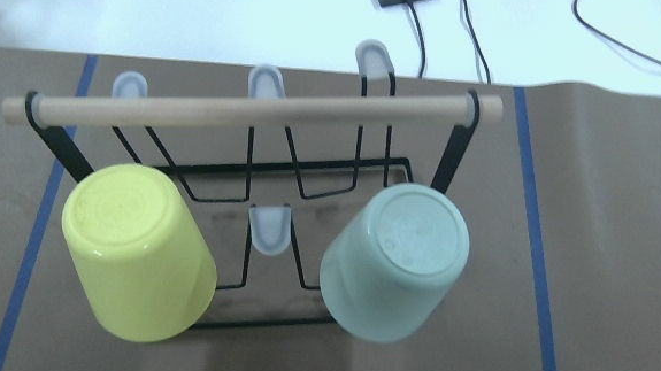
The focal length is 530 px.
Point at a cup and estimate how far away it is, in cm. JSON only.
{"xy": [144, 262], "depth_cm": 25.8}
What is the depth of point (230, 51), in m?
0.637
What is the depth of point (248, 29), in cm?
65.1
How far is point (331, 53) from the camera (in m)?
0.642
